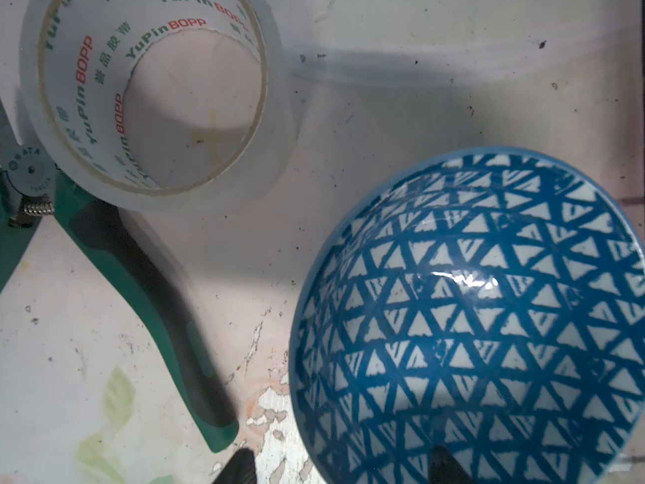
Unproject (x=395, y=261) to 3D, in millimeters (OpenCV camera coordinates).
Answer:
(31, 8, 138)

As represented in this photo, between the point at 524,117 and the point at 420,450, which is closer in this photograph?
the point at 420,450

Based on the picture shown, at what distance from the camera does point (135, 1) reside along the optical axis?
14.8 cm

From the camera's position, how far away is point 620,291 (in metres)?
0.10

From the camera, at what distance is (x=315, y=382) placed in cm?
10.6

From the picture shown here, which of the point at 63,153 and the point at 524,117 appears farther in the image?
the point at 524,117

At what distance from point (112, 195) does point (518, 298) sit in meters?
0.16

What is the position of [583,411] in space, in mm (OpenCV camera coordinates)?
(95, 58, 113)

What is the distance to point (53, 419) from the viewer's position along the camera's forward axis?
6.95 inches

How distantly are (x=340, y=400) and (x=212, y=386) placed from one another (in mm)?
71

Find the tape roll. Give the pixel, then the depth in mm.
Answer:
[143, 77], 172 mm

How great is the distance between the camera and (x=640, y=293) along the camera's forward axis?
100 mm

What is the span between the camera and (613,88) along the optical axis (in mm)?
165

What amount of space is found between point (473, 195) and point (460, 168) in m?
0.02

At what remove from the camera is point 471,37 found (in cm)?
16.7

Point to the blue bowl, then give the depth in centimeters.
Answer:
[473, 336], 14.4 centimeters

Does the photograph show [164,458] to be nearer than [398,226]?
No

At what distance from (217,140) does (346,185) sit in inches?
2.64

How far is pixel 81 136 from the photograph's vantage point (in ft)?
0.46
